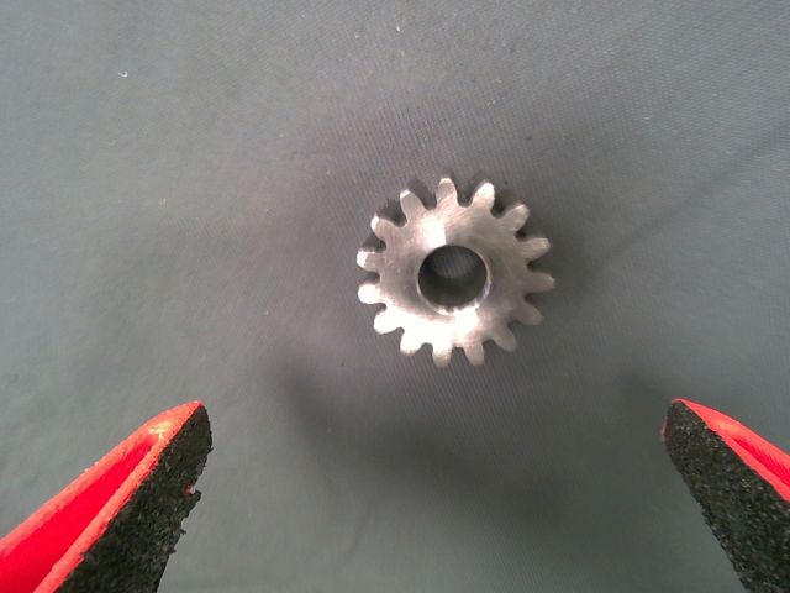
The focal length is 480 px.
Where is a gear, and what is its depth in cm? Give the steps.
Pixel: (442, 309)
Edges: (452, 181), (458, 347)
Size in the image = √((458 − 452)² + (347 − 181)²) = 166 px
Physical size ≈ 3.7 cm
Depth = focal length × physical size / size in the image = 480 × 3.7 / 166 = 10.7 cm
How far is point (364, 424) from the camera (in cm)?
14.6
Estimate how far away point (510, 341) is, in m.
0.109
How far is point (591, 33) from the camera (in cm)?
10.4
